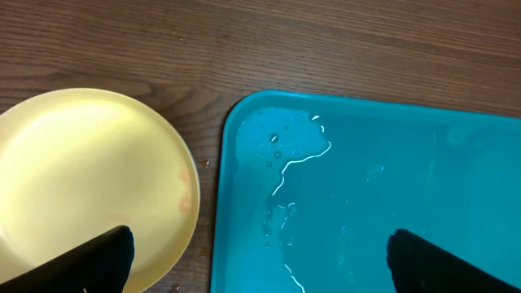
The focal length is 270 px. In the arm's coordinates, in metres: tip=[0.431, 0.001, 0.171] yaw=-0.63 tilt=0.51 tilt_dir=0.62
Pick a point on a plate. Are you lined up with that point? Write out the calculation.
Plate: at (98, 170)
Spot straight below the gripper: (230, 184)
Error right in the image ≈ -0.121 m
Error up in the image ≈ 0.015 m
Image right, in the arm's axes = (cos(yaw), sin(yaw)) = (cos(-0.63), sin(-0.63)) = (0.808, -0.589)
Image up, in the arm's axes = (-sin(yaw), cos(yaw)) = (0.589, 0.808)
Move = error right × image right + error up × image up = -0.121 × (0.808, -0.589) + 0.015 × (0.589, 0.808) = (-0.089, 0.083) m
New position = tip + move = (0.431, 0.001) + (-0.089, 0.083) = (0.342, 0.084) m
Distance to move = √((-0.089)² + 0.083²) = 0.122 m
Lined up (within 0.02 m)? 0.122 ≥ 0.02, so no
